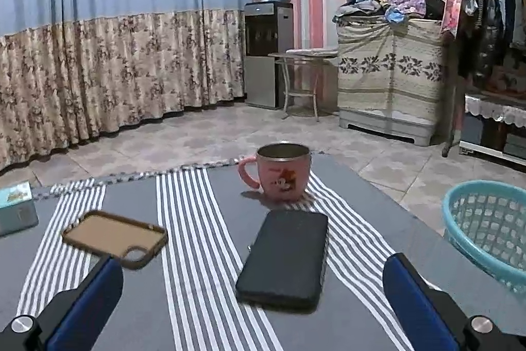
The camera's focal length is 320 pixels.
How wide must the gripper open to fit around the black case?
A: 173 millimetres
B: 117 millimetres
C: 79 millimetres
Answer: C: 79 millimetres
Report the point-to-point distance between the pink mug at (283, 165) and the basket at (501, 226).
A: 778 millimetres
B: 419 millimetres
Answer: B: 419 millimetres
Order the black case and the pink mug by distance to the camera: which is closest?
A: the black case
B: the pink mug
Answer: A: the black case
